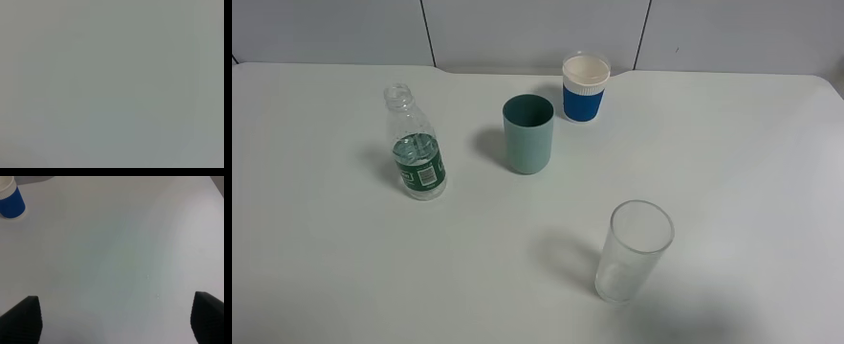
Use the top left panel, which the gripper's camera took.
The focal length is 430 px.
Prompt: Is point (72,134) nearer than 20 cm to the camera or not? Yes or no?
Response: No.

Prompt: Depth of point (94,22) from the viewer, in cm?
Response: 49 cm.

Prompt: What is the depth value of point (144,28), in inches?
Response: 19 in.

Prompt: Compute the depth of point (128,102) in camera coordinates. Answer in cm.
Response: 43 cm.

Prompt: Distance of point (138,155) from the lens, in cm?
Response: 39 cm.

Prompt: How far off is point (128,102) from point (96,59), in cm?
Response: 7 cm.

